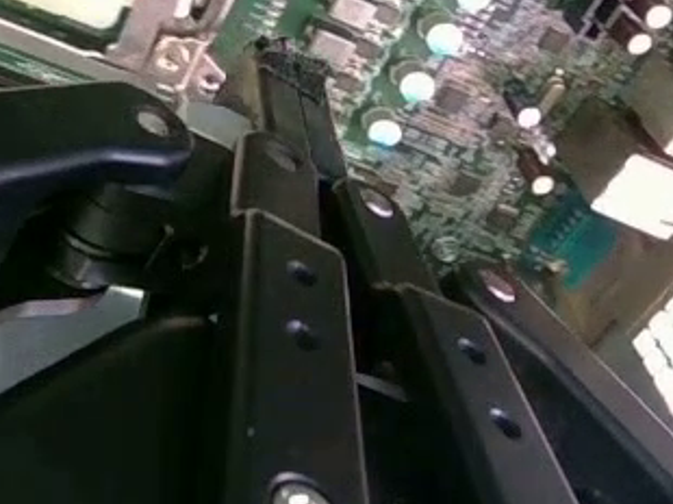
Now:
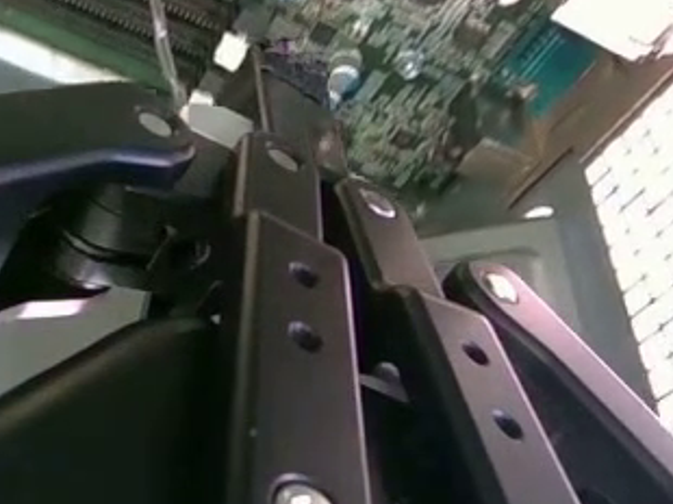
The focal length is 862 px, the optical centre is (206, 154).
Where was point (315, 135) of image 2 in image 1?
on the gripper
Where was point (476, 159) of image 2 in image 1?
hidden
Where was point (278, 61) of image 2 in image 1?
on the gripper
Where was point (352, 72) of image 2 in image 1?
hidden
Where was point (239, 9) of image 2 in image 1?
hidden
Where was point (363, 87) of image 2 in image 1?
hidden
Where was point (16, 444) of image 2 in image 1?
on the gripper
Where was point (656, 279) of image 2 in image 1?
out of view
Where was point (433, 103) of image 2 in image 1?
hidden
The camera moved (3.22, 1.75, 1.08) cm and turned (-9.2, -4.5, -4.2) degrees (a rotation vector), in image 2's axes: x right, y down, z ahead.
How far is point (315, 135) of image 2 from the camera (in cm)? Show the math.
Match in image 1: it moves with the camera, so can't triangulate
Depth by eye ≈ 14.0 cm
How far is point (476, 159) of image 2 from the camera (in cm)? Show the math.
Match in image 1: hidden, so can't triangulate
Depth by eye ≈ 21.6 cm
